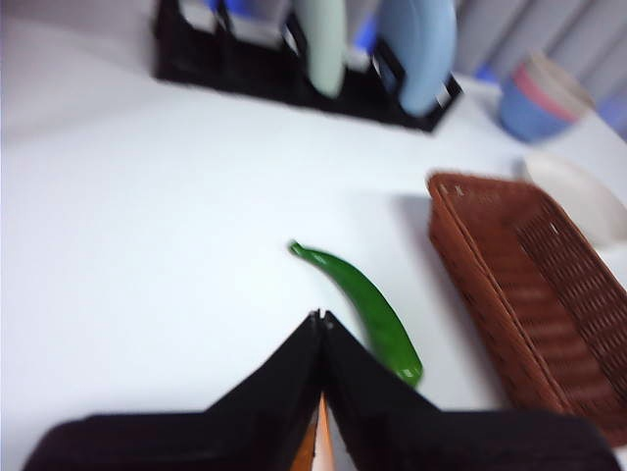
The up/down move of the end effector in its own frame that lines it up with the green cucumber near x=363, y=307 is 4.6 inches down.
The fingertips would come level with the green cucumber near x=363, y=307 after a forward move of 8.5 inches.
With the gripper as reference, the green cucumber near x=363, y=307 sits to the right.
